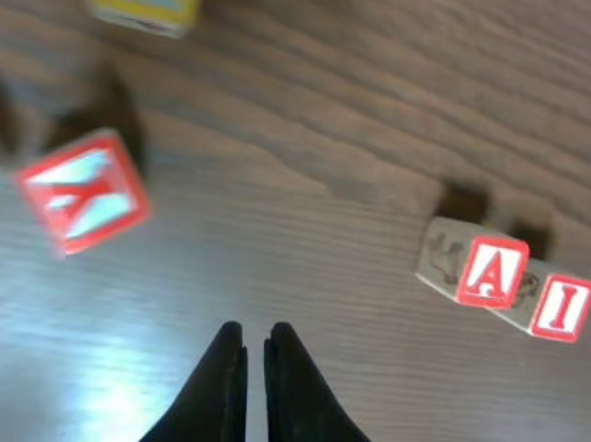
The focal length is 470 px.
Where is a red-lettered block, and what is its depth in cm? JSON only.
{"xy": [82, 186], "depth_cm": 14.1}
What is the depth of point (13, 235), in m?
0.167
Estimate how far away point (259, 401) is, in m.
0.209
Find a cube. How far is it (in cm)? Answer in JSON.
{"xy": [471, 261], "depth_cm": 18.6}
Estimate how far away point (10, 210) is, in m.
0.165
